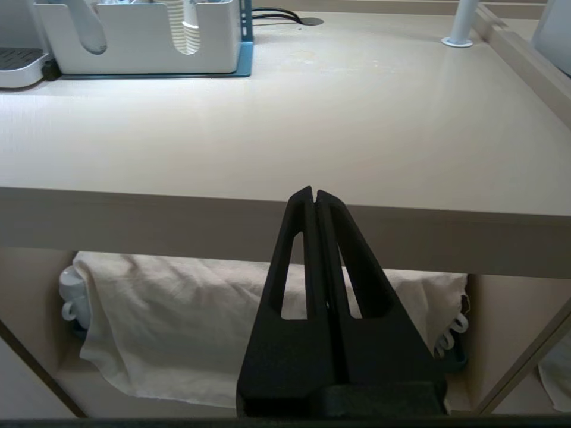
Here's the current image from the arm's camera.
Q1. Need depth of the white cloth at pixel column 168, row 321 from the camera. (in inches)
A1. 29.2

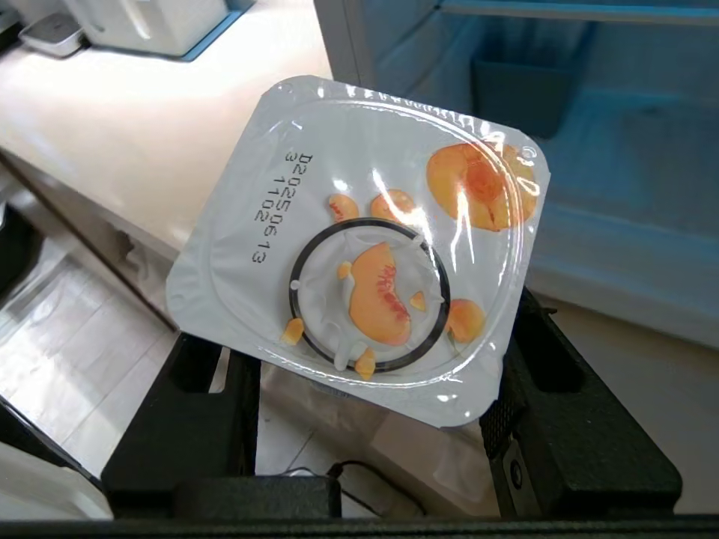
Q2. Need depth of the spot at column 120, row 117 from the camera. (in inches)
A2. 31.7

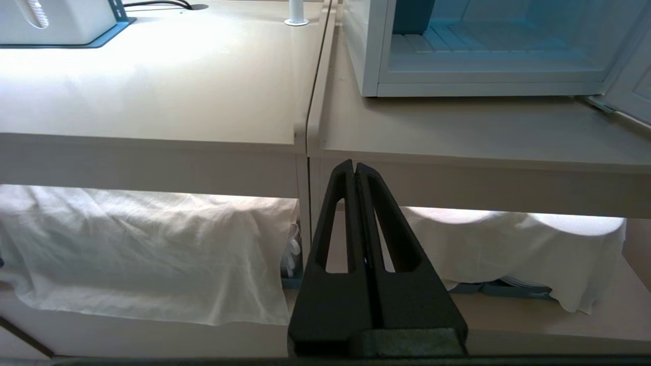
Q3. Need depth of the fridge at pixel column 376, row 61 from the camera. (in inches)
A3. 17.6

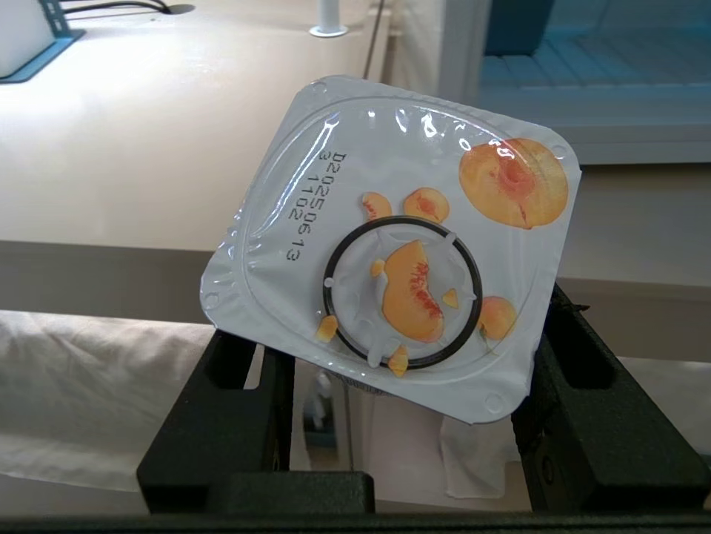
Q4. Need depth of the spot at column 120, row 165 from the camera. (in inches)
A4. 18.0

